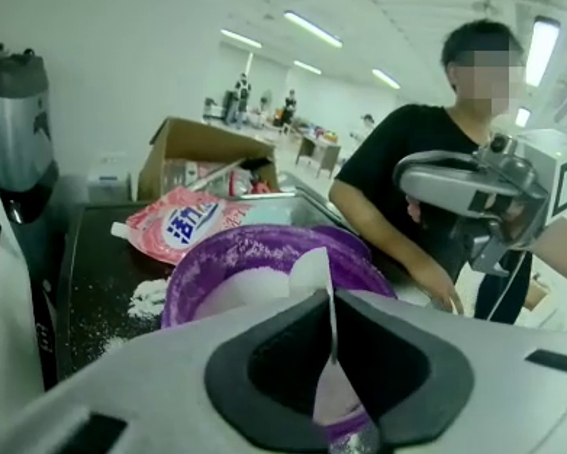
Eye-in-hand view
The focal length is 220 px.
Q: Compare the depth of the purple bowl near (264, 242) and the white scoop near (311, 271). Which is farther?
A: purple bowl
Q: How far into the scene is the spot at (168, 68), counting from the camera in inches?
A: 37.2
Q: Which is at a greater distance from the camera, the spot at (139, 192) or the spot at (151, 112)?
A: spot at (151, 112)
Q: How far is the spot at (215, 235) located from the spot at (151, 112) in inches?
A: 49.6
Q: Taking depth into account, what's the distance between the purple bowl near (264, 242) and the white scoop near (311, 271) in inches?
A: 3.7
Q: is the spot at (215, 235) closer than 3.5 inches to the camera
A: No.
Q: Need depth of the spot at (405, 42) from the camera. [inches]
A: 88.6
